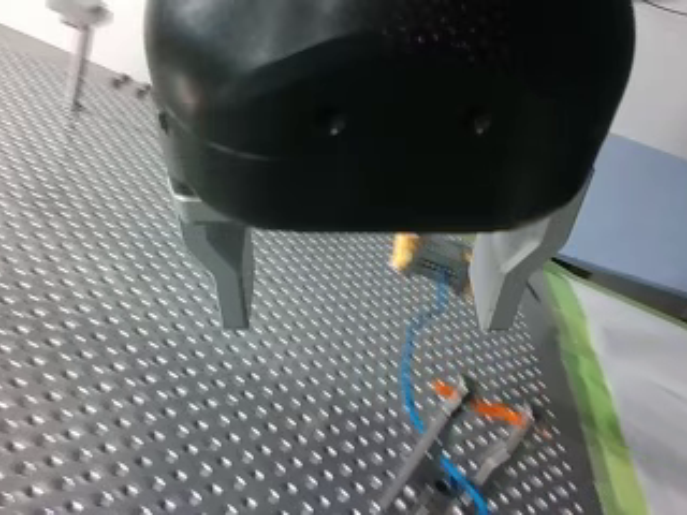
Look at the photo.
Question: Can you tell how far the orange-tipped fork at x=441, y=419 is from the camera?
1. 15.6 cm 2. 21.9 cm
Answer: 2

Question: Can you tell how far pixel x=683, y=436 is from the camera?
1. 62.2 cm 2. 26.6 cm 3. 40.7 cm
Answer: 1

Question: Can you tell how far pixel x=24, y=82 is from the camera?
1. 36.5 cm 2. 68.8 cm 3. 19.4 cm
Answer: 2

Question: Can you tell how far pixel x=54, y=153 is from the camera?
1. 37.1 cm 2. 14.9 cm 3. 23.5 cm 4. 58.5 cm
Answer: 4

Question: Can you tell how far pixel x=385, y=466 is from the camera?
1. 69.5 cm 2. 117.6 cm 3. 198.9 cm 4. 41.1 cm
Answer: 4

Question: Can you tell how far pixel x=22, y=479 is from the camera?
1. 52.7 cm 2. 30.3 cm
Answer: 2

